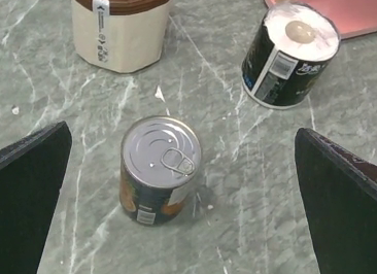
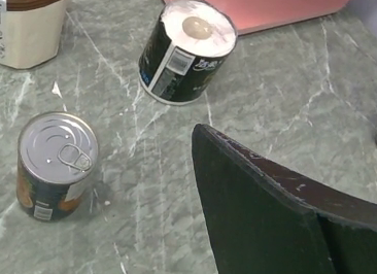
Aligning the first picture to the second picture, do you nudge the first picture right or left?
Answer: left
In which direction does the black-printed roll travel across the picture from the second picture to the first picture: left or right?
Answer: right
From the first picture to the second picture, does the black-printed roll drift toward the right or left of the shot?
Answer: left
